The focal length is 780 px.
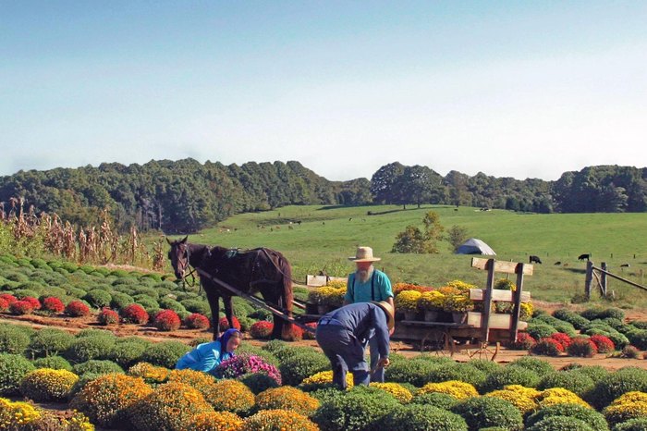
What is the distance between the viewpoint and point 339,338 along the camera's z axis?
9.15 m

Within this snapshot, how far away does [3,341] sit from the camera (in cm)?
1396

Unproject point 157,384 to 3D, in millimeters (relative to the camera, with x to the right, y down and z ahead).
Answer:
(-2292, 2331, 10758)

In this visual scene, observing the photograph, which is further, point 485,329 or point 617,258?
point 617,258

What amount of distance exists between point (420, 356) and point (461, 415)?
391cm

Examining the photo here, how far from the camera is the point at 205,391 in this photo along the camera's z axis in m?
9.95

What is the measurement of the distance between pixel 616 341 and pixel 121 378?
1492 cm

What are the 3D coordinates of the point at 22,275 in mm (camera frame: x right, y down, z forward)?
(-10046, 1991, 26000)

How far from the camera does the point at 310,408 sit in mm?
9094

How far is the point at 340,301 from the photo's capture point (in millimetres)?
14680

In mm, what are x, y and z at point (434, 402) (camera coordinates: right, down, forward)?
(1331, 2237, 9305)

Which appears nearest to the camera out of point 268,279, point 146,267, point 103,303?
point 268,279

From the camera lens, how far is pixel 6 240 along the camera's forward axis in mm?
34219

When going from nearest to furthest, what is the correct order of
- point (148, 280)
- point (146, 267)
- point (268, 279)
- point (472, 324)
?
point (472, 324)
point (268, 279)
point (148, 280)
point (146, 267)

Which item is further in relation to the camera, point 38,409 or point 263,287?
point 263,287

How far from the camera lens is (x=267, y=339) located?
18.9 m

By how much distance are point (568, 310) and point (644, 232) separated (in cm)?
5197

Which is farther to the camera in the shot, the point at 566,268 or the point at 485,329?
the point at 566,268

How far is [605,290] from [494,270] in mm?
19999

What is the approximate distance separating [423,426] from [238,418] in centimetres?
212

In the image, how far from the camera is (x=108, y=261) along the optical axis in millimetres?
36875

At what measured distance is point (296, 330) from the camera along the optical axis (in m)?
19.0

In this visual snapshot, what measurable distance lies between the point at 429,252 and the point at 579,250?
1364cm
